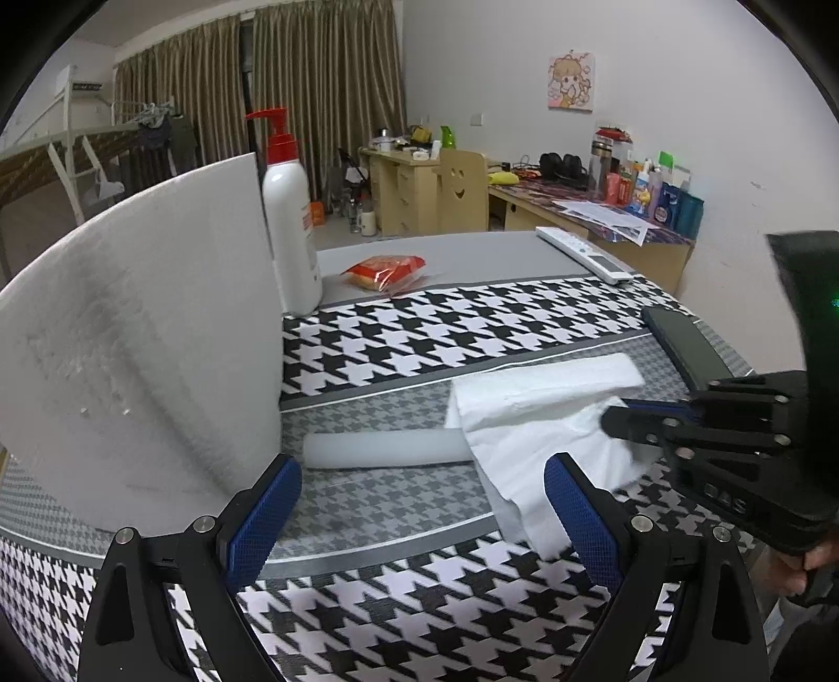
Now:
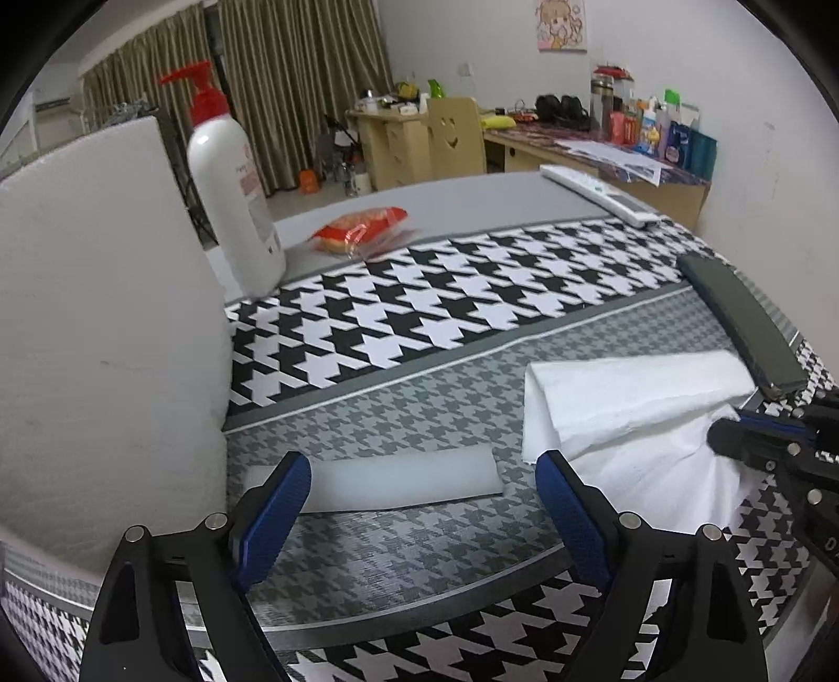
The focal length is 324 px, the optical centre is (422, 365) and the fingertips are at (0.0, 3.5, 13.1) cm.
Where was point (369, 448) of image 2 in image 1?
[397, 427]
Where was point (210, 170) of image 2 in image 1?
[281, 206]
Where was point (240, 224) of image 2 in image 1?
[297, 254]
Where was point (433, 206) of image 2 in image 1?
[444, 257]
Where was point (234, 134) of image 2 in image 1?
[302, 177]
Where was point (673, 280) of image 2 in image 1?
[635, 327]
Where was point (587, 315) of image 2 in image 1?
[559, 350]
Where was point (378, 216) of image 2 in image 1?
[403, 262]
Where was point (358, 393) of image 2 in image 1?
[388, 391]
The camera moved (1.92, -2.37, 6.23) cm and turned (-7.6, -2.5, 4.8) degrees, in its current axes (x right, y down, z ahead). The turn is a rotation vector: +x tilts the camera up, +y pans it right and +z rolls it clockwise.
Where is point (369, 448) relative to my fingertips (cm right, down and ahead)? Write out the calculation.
Match in image 1: (397, 427)
Lens distortion: small
With the camera's turn undone = (397, 427) rotated by (7.6, 2.5, -4.8) degrees = (415, 385)
Disparity in y = 385 - 448 = -63 px
Pixels from centre = 385 - 365 = 20 px
Depth = (focal length * move down - pixels from centre * move ahead) / disparity = (324 * (-2.37) - 20 * 6.23) / (-63) = (-767.88 - 124.6) / (-63) = -892.48 / (-63) = 14.2 cm
Right of the camera ~ -2.4 cm
Down from the camera ~ 3.8 cm
Offset = (right, down, depth) - fingertips = (-2.4, 3.8, 14.2) - (0.0, 3.5, 13.1) = (-2.4, 0.3, 1.1) cm
Would the fingertips close on that exact spot? maybe
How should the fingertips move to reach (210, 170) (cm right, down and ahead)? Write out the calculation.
Match in image 1: (281, 206)
Lens distortion: too large to triangulate
Estimated depth ~ 14.4 cm
Right of the camera ~ -13.4 cm
Down from the camera ~ -12.4 cm
Offset = (right, down, depth) - fingertips = (-13.4, -12.4, 14.4) - (0.0, 3.5, 13.1) = (-13.4, -15.9, 1.3) cm
Would the fingertips close on that exact spot? no
